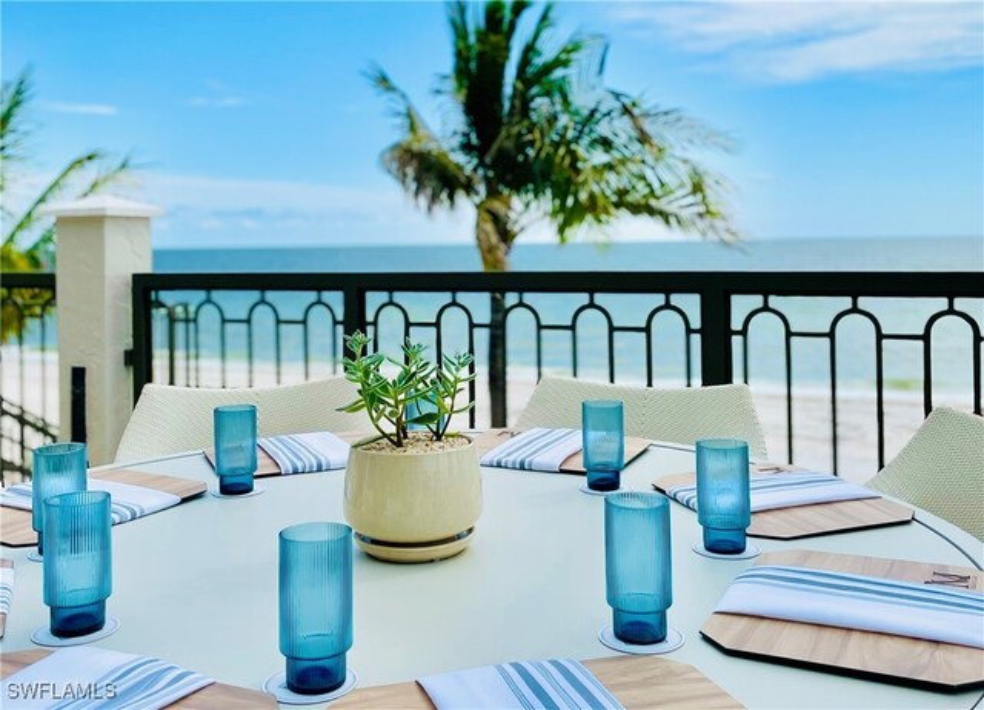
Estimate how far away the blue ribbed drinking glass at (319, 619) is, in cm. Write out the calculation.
Opposite edges: (314, 522), (314, 695)
Actual span ~ 16.4 cm
Apparent span = 695 - 522 = 173 px
Focal length ~ 900 px
Depth = focal length * actual span / apparent span = 900 * 16.4 / 173 = 85.3 cm
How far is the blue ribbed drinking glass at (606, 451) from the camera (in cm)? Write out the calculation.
Opposite edges: (602, 400), (605, 492)
Actual span ~ 16.5 cm
Apparent span = sqrt((605 - 602)**2 + (492 - 400)**2) = 92 px
Depth = focal length * actual span / apparent span = 900 * 16.5 / 92 = 161.4 cm
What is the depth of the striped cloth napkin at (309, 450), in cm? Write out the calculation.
Opposite edges: (264, 451), (349, 444)
Actual span ~ 17.4 cm
Apparent span = sqrt((349 - 264)**2 + (451 - 444)**2) = 85 px
Depth = focal length * actual span / apparent span = 900 * 17.4 / 85 = 184.2 cm
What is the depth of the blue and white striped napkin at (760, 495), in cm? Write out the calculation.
Opposite edges: (676, 501), (861, 485)
Actual span ~ 31.2 cm
Apparent span = sqrt((861 - 676)**2 + (501 - 485)**2) = 186 px
Depth = focal length * actual span / apparent span = 900 * 31.2 / 186 = 151.0 cm
